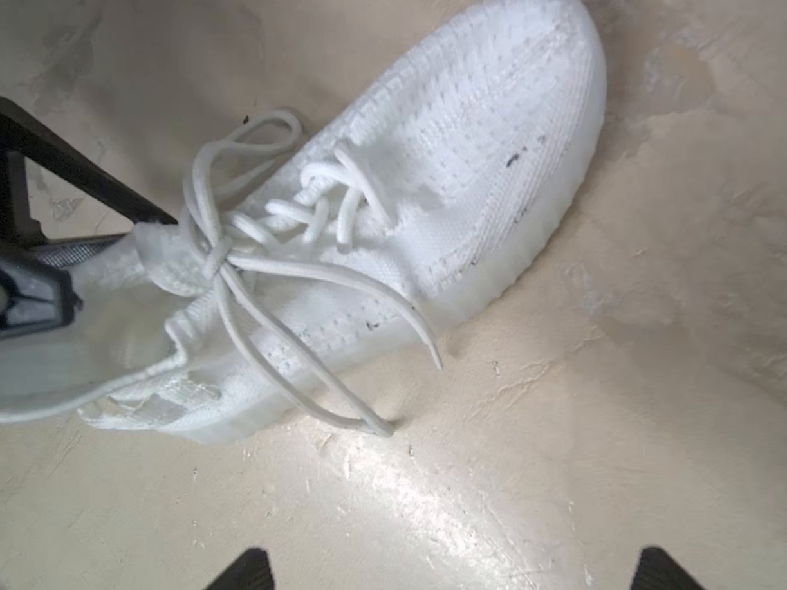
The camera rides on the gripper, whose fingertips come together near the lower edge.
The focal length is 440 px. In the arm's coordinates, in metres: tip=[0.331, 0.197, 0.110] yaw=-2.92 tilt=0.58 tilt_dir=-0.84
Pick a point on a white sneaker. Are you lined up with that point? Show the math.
White sneaker: pixel (418, 201)
Where the gripper would land: (515, 464)
Error right in the image: about -0.030 m
Error up in the image: about 0.097 m
Image right, in the arm's axes = (cos(yaw), sin(yaw)) = (cos(-2.92), sin(-2.92)) = (-0.976, -0.220)
Image up, in the arm's axes = (-sin(yaw), cos(yaw)) = (0.220, -0.976)
Move = error right * image right + error up * image up = -0.030 * (-0.976, -0.220) + 0.097 * (0.220, -0.976) = (0.051, -0.088) m
New position = tip + move = (0.331, 0.197) + (0.051, -0.088) = (0.382, 0.109) m
Distance to move = sqrt(0.051^2 + (-0.088)^2) = 0.102 m
Lined up (within 0.02 m)? 0.102 >= 0.02, so no
